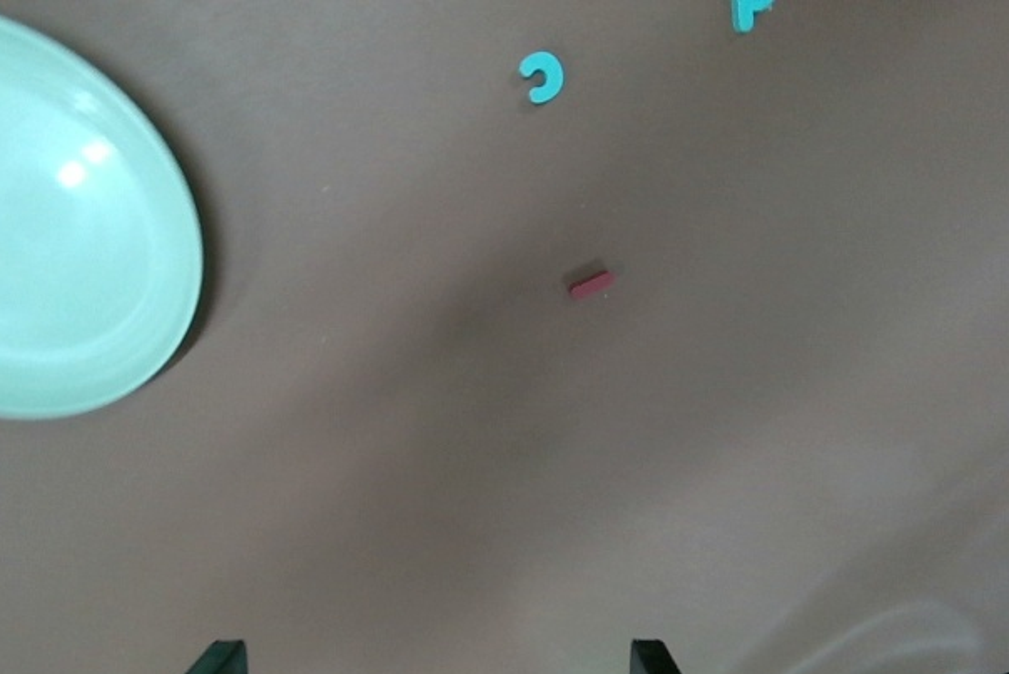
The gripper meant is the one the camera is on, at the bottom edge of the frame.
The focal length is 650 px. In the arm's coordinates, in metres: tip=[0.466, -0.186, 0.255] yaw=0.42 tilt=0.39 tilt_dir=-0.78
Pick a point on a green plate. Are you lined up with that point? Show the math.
Green plate: at (72, 234)
Spot straight below the gripper: (397, 326)
Offset right in the image ≈ -0.168 m
Offset up in the image ≈ 0.065 m
Image right, in the arm's axes = (cos(yaw), sin(yaw)) = (cos(0.42), sin(0.42)) = (0.913, 0.408)
Image up, in the arm's axes = (-sin(yaw), cos(yaw)) = (-0.408, 0.913)
Move = offset right · image right + offset up · image up = -0.168 · (0.913, 0.408) + 0.065 · (-0.408, 0.913) = (-0.180, -0.009) m
Goal = tip + move = (0.466, -0.186) + (-0.180, -0.009) = (0.286, -0.195) m
Length of the move = √((-0.180)² + (-0.009)²) = 0.180 m
Lined up (within 0.02 m)? 0.180 ≥ 0.02, so no
